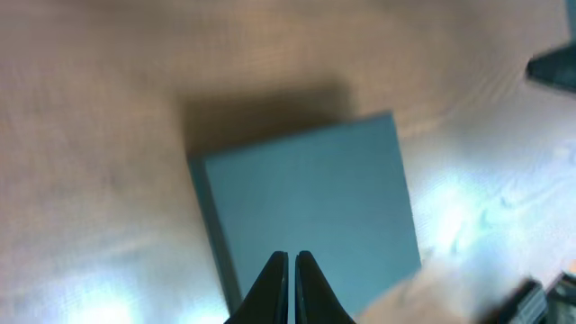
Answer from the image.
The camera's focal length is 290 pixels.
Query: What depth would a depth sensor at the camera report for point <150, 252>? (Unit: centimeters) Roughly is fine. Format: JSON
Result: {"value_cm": 28}
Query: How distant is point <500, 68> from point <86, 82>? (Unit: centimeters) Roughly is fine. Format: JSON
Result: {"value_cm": 67}
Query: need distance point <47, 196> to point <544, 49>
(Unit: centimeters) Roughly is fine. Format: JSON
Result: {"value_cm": 90}
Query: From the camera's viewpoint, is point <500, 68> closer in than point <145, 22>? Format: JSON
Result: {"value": false}
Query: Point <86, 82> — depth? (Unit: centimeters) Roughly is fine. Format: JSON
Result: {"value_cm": 25}
